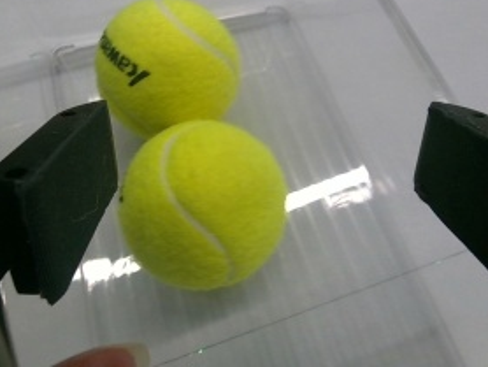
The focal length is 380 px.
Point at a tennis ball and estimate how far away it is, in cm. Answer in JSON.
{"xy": [202, 213], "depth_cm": 13.1}
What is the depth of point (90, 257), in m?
0.17
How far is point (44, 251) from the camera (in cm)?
7.1
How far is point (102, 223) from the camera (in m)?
0.18
